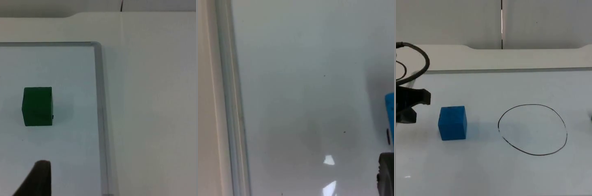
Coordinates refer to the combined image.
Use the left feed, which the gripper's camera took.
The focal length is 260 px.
Checking: how far is the green cube near (37, 106) from my camera right now? Tell me briefly.
17.3 in or so.

I'm about to grab the green cube near (37, 106). How wide is it? Tell me briefly.
Roughly 2.0 in.

